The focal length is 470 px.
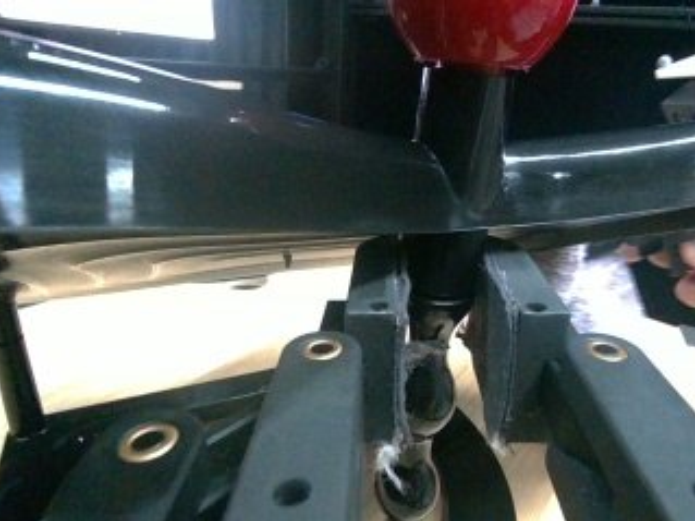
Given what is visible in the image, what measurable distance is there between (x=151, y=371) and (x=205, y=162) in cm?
35.2

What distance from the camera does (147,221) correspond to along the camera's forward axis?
64mm

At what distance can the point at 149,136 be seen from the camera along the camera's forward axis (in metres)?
0.062

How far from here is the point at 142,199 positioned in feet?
0.208

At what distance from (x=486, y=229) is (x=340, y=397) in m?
0.050

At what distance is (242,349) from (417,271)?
0.338 m

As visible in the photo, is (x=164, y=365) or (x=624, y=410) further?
(x=164, y=365)

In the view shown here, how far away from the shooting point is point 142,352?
40.0 centimetres

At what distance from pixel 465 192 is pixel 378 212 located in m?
0.018

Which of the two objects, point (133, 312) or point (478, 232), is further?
point (133, 312)

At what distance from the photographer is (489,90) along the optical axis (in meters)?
0.081

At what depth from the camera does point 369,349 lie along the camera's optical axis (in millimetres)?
77

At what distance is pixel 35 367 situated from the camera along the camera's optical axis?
0.377 m

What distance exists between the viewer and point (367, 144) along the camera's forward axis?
78mm

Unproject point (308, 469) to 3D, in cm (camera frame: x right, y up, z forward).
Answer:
(-0.4, -2.2, 5.0)

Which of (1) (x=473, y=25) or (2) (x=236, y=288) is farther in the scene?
(2) (x=236, y=288)

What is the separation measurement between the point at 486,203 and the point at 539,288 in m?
0.019

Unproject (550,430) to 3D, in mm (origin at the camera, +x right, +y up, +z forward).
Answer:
(33, -28, 74)

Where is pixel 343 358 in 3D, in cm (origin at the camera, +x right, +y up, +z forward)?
(0.0, -1.4, 6.9)

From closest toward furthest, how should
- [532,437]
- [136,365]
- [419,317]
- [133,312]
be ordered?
[532,437] → [419,317] → [136,365] → [133,312]

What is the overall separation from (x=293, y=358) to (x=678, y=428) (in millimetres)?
51

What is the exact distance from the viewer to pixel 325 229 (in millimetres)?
77

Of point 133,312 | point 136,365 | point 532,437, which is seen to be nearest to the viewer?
point 532,437
